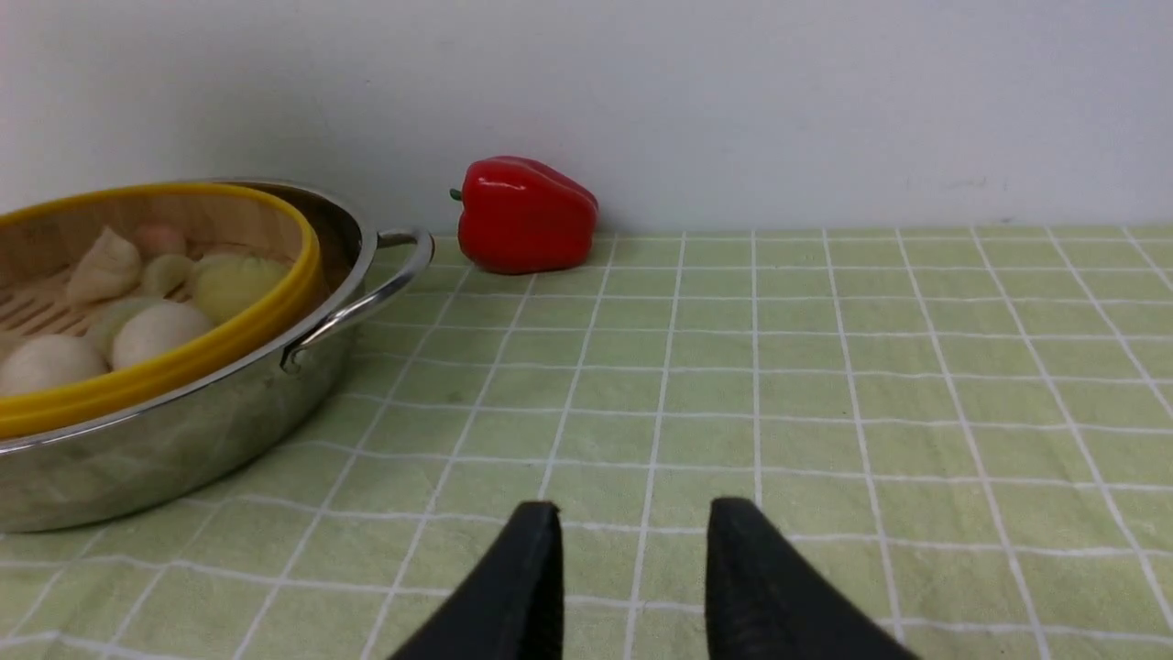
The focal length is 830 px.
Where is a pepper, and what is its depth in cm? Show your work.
Pixel: (531, 212)
Edges: (461, 215), (597, 215)
Apparent span = 597 - 461 = 136 px
True span ≈ 7.7 cm
Depth = focal length × true span / apparent span = 830 × 7.7 / 136 = 47.0 cm
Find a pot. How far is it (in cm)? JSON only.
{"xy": [92, 470], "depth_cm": 29.3}
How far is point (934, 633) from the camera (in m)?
0.077
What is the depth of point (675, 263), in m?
0.475
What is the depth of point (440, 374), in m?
0.393
